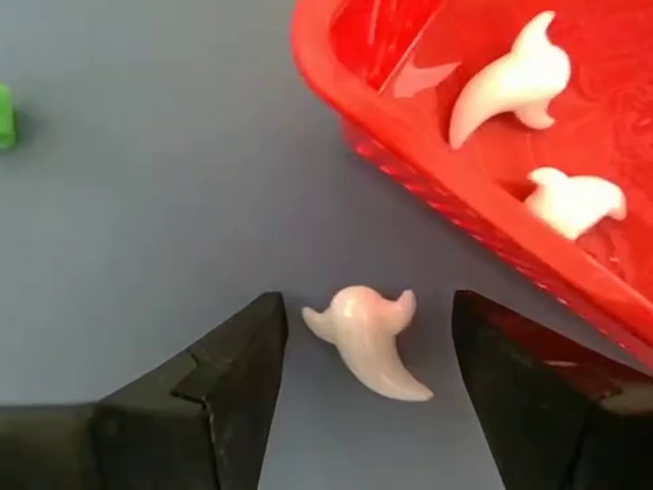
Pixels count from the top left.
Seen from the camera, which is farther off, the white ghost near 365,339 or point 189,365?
the white ghost near 365,339
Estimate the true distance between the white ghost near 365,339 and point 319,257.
~2.3 centimeters
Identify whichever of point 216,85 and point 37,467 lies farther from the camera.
point 216,85
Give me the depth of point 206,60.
~10.6 centimeters
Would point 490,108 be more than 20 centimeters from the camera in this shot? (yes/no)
no
